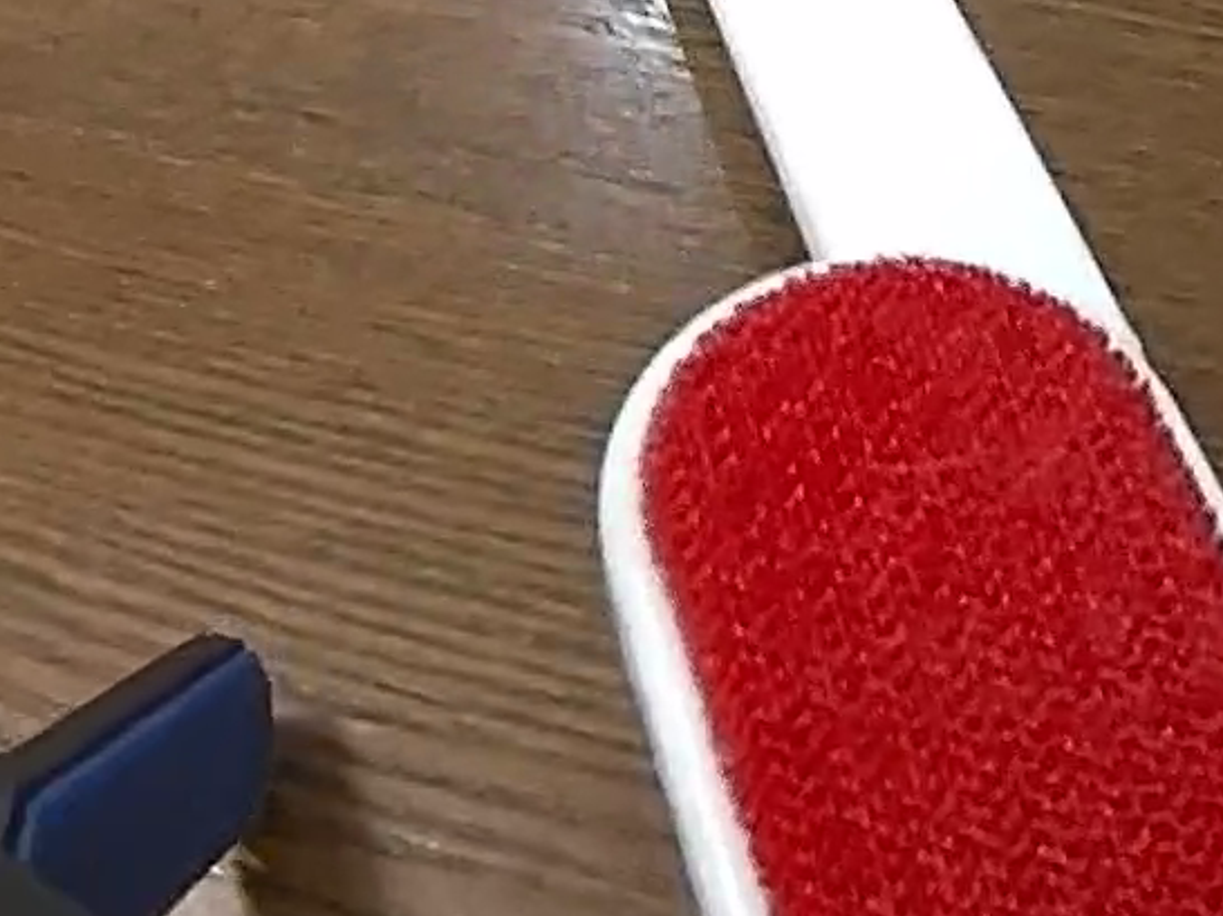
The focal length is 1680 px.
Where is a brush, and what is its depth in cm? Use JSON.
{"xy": [1020, 802], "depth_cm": 11.4}
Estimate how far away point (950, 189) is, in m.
0.169
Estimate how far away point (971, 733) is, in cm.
11.8
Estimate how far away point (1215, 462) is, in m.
0.176
